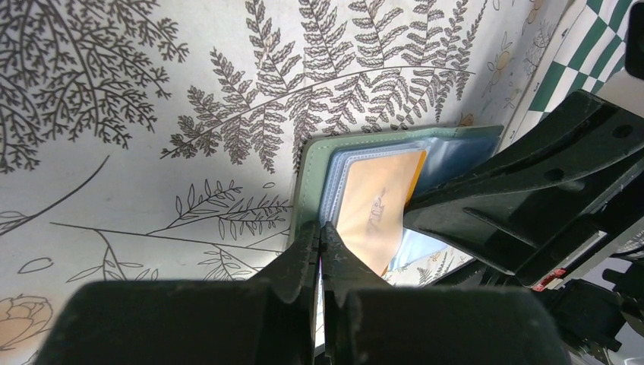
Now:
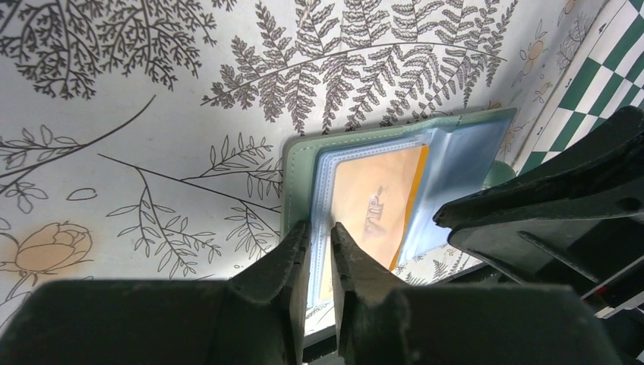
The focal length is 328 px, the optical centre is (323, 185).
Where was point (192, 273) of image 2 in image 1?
hidden
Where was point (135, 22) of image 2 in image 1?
[77, 86]
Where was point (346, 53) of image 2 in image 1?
[311, 88]
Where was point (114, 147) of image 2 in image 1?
[67, 213]
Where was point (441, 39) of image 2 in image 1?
[408, 61]
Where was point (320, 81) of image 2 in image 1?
[287, 118]
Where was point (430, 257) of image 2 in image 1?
[414, 266]
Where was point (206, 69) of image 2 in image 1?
[163, 122]
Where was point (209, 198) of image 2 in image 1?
[179, 247]
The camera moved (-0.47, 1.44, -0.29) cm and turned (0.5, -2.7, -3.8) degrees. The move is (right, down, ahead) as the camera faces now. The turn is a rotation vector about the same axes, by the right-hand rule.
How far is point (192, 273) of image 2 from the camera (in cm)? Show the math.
Same point in image 1: hidden, so can't triangulate
Estimated depth ≈ 13.1 cm
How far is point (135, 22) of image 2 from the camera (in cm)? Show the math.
Same point in image 1: (77, 86)
Lens distortion: small
With the camera's turn undone = (77, 86) rotated by (-0.5, 2.7, 3.8) degrees = (108, 77)
Parallax in y = 77 - 22 = 55 px
Pixels from centre = 77 - 185 = -108 px
Depth = (focal length * move down - pixels from centre * move ahead) / parallax = (328 * 1.44 - (-108) * (-0.29)) / 55 = (472.32 - 31.32) / 55 = 441 / 55 = 8.0 cm
